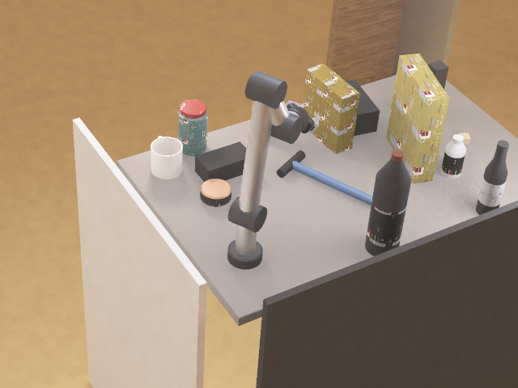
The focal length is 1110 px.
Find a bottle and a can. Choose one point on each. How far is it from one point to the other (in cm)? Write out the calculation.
Bottle: at (388, 205), depth: about 275.4 cm
Can: at (215, 192), depth: about 297.7 cm
Offset across the image: about 43.9 cm
Depth offset = 297.7 - 275.4 = 22.3 cm
Total distance = sqrt(offset across the image^2 + depth offset^2) = sqrt(43.9^2 + 22.3^2) = 49.2 cm
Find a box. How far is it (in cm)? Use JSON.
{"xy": [417, 116], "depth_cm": 301.6}
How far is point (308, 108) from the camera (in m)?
3.230
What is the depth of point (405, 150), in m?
3.135
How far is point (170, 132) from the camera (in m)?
4.700
